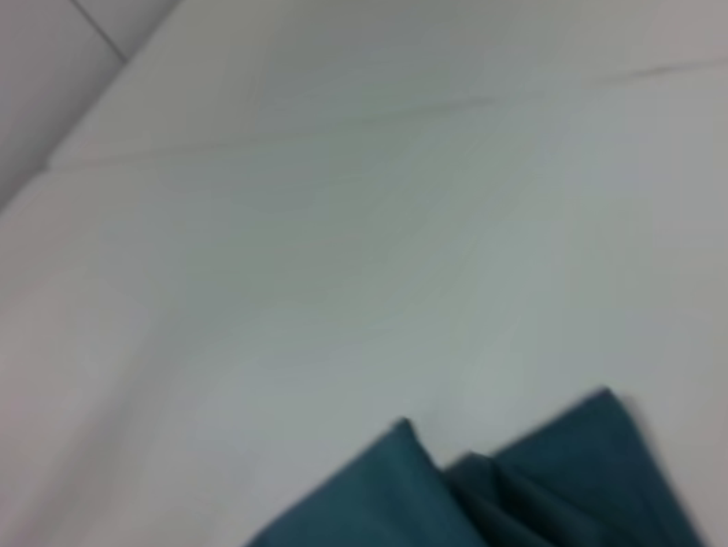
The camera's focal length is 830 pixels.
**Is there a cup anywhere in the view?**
No, there is no cup.

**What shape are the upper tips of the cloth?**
Pointed, like corners

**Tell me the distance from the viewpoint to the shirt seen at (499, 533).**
30.8 centimetres

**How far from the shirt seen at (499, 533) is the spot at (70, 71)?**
87.3 centimetres

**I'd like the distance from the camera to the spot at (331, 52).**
71.5 centimetres

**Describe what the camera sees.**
A dark teal piece of fabric lies at the bottom of the view on a broad, pale, smooth surface. A faint line runs across the surface, and a grey area with a thin dark line is in the top left corner. The picture is blurry.

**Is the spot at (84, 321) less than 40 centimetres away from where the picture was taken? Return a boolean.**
False

